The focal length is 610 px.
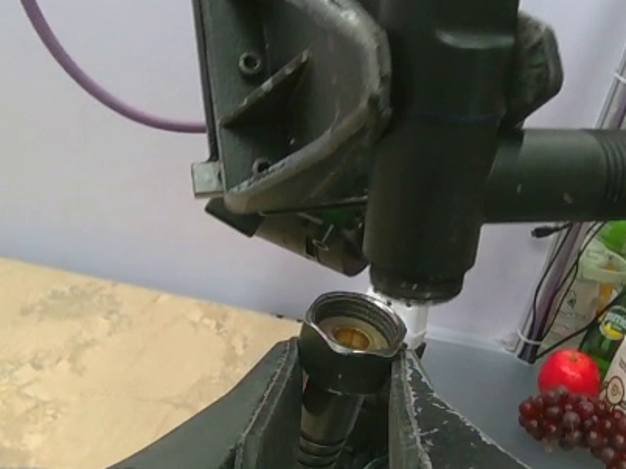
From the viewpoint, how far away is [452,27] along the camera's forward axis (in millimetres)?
100

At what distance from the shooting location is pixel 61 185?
883 millimetres

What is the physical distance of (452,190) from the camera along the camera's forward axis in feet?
0.356

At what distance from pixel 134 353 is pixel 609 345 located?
0.606 meters

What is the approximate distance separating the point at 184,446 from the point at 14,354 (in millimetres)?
679

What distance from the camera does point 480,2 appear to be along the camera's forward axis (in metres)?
0.101

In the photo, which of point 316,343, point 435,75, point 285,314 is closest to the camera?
point 435,75

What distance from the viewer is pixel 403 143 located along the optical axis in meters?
0.108

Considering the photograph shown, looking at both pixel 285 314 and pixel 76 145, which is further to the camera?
pixel 285 314

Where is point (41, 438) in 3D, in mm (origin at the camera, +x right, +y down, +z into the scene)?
(-252, 191, 582)

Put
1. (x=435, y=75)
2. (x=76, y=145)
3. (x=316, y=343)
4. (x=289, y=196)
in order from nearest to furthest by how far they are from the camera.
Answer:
(x=435, y=75), (x=316, y=343), (x=289, y=196), (x=76, y=145)

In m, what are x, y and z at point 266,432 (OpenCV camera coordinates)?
(-0.007, 0.030, 0.091)

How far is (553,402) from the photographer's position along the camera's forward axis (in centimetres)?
69.8

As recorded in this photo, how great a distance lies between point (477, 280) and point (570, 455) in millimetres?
281

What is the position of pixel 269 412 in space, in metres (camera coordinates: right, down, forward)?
(-0.007, 0.029, 0.099)

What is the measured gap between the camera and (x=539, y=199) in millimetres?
116

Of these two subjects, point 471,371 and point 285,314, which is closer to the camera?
point 471,371

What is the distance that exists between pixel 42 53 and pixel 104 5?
0.107m

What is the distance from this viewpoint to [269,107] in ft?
0.525

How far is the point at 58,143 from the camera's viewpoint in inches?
33.94

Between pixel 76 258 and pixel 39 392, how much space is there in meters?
0.312

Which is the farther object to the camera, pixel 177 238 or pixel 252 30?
pixel 177 238

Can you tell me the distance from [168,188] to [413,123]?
79.6 cm
